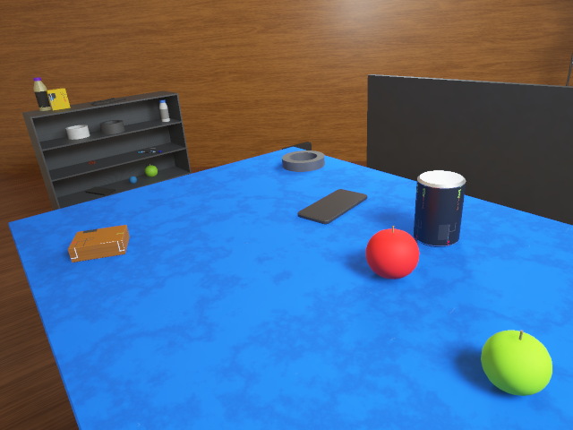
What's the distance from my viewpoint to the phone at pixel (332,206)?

About 85.2 cm

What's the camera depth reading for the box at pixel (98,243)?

About 72.6 cm

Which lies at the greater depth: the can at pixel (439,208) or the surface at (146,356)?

The can at pixel (439,208)

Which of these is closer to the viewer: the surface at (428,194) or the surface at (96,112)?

The surface at (428,194)

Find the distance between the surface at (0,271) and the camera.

About 205.4 cm

